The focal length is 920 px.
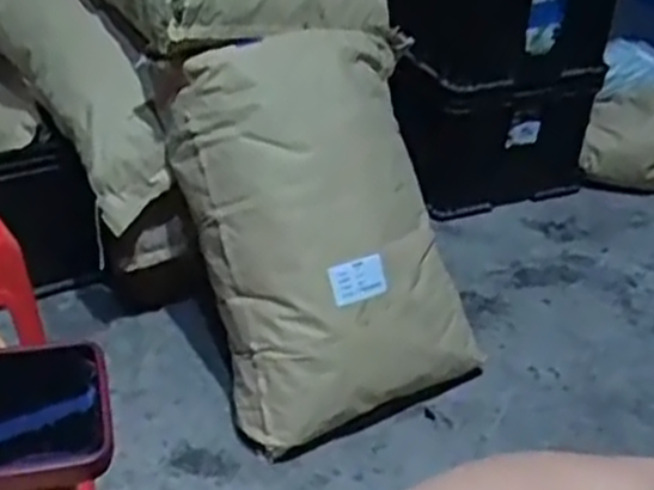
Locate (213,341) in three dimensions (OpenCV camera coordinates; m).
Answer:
(-0.214, 0.181, 1.729)

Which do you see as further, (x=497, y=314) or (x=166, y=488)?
(x=497, y=314)

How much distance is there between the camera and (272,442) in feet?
4.731

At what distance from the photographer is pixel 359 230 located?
1437mm

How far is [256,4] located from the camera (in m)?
1.482

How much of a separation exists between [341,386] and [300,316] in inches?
5.65

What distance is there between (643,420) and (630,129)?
2.815ft

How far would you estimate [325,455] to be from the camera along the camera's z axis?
4.796 ft

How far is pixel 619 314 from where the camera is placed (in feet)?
6.270

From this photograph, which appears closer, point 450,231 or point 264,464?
point 264,464

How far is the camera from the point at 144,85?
1.470 metres

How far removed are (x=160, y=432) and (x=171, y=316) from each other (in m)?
0.307

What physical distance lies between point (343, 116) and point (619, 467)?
1119 millimetres

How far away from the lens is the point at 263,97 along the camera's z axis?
1369mm

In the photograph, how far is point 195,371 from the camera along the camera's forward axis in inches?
63.86

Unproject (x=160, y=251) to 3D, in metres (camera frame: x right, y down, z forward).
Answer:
(-0.304, 0.012, 1.673)

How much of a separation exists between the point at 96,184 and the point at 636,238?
1243mm

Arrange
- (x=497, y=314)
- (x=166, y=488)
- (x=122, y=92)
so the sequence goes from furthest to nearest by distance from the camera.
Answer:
(x=497, y=314) → (x=122, y=92) → (x=166, y=488)

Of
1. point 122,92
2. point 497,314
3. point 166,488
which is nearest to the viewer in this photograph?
point 166,488

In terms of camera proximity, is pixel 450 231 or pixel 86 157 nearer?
pixel 86 157

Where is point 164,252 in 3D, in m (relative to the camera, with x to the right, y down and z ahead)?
(-0.298, 0.014, 1.676)

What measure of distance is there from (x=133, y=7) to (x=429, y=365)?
763 mm

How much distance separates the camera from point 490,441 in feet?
5.071
